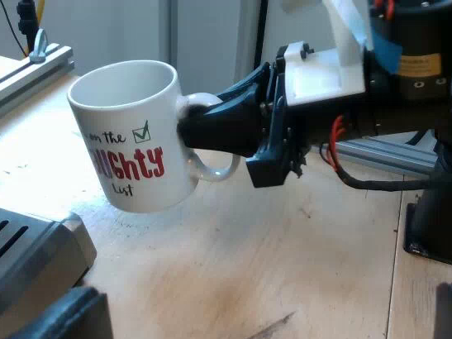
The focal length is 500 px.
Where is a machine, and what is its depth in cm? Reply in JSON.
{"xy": [413, 65], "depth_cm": 28.8}
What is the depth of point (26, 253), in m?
0.339
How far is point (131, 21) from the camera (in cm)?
137.8
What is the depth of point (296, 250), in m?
0.462
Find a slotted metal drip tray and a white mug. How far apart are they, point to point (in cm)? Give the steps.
Slotted metal drip tray: at (42, 255), depth ≈ 34.4 cm
White mug: at (128, 105), depth ≈ 33.6 cm
Offset across the image ≈ 11.8 cm
Depth offset = 34.4 - 33.6 = 0.8 cm
Straight-line distance = sqrt(offset across the image^2 + depth offset^2) = sqrt(11.8^2 + 0.8^2) = 11.8 cm
